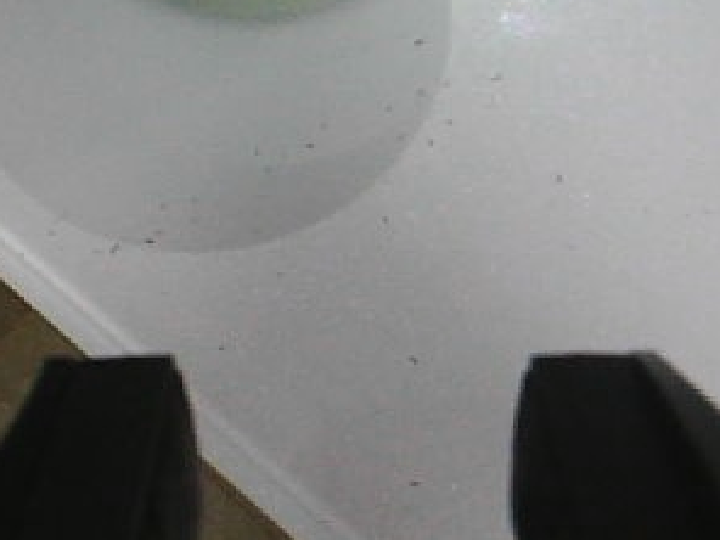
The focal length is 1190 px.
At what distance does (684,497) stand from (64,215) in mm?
243

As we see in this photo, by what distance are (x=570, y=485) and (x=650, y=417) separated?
1.2cm

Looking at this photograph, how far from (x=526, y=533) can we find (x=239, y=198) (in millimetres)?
213

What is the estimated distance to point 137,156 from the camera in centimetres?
31.7

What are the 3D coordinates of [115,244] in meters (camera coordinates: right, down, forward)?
(-0.063, -0.007, 0.310)

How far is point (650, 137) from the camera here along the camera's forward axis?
1.053 feet

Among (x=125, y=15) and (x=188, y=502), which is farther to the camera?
(x=125, y=15)

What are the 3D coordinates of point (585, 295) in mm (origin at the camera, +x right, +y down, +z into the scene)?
(57, 6, 308)

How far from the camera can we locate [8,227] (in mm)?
311

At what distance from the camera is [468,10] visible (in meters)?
0.33

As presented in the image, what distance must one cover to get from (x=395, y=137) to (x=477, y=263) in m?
0.04

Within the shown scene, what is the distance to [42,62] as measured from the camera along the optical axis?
12.75 inches

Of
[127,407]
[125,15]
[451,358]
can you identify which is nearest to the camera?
[127,407]

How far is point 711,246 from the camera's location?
1.026ft

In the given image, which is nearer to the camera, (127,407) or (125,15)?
(127,407)

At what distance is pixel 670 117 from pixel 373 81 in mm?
80

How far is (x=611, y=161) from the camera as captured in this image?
0.32 m

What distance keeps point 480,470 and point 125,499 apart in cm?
21.0

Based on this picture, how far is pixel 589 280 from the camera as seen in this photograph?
1.015ft

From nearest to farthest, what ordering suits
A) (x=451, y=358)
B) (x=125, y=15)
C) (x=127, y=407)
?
(x=127, y=407) < (x=451, y=358) < (x=125, y=15)

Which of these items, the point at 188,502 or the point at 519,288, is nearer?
the point at 188,502

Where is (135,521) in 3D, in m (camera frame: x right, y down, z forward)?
(-0.017, 0.018, 0.091)

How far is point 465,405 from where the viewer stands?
0.985 ft
